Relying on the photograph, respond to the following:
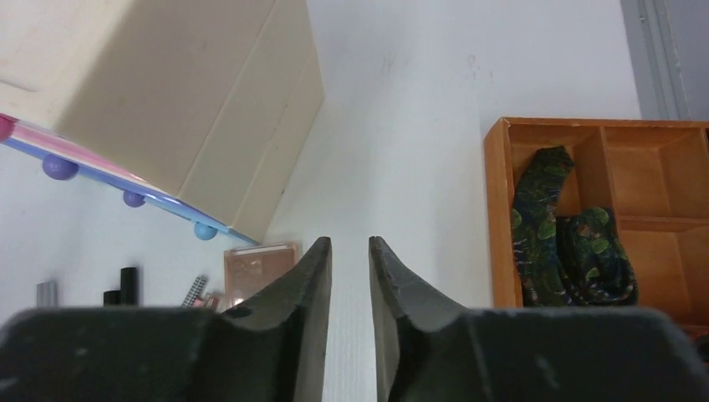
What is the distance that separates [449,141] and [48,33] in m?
0.316

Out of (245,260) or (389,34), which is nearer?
(245,260)

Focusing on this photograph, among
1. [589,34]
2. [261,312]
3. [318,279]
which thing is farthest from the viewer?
[589,34]

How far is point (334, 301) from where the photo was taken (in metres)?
0.326

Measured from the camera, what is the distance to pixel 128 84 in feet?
0.440

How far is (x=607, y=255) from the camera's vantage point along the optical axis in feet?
0.834

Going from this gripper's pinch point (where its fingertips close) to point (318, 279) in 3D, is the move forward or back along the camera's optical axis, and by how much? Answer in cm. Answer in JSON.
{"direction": "back", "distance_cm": 4.1}

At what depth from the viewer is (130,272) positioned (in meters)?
0.329

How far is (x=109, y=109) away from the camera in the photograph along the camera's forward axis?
5.10 inches

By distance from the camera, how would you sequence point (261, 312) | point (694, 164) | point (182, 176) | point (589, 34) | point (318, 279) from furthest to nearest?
point (589, 34) → point (694, 164) → point (182, 176) → point (318, 279) → point (261, 312)

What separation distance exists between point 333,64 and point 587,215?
0.284 m

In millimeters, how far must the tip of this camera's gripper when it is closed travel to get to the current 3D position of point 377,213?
199

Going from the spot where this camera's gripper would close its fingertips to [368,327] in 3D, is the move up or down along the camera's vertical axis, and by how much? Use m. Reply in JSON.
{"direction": "down", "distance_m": 0.094}

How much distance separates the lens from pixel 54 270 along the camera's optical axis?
34.1 centimetres

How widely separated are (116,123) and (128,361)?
132mm

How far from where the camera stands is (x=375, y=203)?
0.350 metres

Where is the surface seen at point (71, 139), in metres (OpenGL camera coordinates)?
(-0.094, 0.021, -0.119)

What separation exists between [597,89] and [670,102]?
8.7 centimetres

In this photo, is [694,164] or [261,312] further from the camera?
[694,164]

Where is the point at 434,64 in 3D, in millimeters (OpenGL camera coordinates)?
(89, 149, -391)

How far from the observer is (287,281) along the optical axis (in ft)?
0.316

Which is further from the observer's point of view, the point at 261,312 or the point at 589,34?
the point at 589,34

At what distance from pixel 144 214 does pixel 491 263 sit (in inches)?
13.24

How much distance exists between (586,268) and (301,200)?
0.241 metres

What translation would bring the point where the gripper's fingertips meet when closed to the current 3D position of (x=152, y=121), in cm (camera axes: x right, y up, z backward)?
(-8.3, 5.1, -0.2)

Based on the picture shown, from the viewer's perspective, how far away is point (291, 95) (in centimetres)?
29.2

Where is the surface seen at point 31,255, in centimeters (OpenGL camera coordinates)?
(-31.0, -5.1, -34.6)
